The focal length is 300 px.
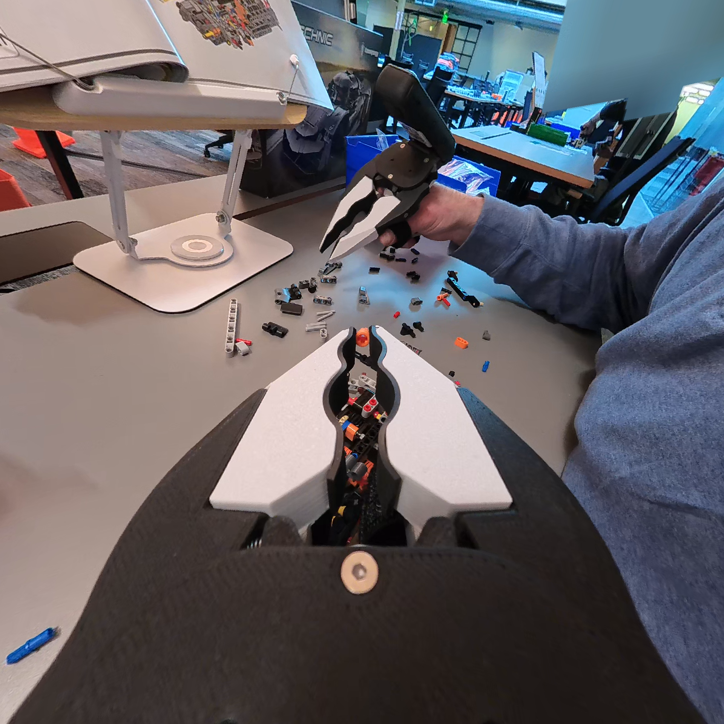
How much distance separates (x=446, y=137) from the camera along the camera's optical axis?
329 mm

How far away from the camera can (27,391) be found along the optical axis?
0.765 ft

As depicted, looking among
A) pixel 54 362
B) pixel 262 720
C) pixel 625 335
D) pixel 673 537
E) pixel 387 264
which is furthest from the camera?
pixel 387 264

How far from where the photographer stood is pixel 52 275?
331mm

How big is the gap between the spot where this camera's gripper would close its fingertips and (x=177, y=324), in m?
0.250

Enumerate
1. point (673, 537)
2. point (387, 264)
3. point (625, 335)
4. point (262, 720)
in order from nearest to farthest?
1. point (262, 720)
2. point (673, 537)
3. point (625, 335)
4. point (387, 264)

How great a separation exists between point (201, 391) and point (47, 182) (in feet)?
9.280

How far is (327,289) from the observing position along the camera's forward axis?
0.410 metres

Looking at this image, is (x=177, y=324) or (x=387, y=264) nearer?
(x=177, y=324)

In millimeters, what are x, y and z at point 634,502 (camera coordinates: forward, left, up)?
(207, -186, -96)

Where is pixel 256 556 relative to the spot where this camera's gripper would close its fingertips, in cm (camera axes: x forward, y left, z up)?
(-10.1, 1.8, -4.8)

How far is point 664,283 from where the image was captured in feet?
0.984

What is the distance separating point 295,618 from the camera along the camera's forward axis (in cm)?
4.4

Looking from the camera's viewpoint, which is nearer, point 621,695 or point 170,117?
point 621,695

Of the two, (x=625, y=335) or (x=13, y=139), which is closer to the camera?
(x=625, y=335)

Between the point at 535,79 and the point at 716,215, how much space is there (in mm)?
3473

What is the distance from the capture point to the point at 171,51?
0.235 metres

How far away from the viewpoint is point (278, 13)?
14.60 inches

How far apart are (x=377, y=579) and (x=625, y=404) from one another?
293 millimetres

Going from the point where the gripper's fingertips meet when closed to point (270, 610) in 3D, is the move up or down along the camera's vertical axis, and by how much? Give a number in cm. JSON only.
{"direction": "down", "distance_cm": 5.2}

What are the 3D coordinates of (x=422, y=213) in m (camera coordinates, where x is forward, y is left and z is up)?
(0.378, -0.075, 0.185)

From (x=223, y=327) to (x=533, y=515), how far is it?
0.324 m

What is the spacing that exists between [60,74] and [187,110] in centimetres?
8.9

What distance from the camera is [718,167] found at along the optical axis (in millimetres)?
3890

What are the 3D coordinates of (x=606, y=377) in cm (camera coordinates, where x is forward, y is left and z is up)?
(29.4, -23.6, -1.5)

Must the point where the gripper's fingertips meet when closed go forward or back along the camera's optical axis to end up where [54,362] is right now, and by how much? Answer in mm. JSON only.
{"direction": "forward", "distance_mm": 103}

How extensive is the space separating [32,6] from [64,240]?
0.255 meters
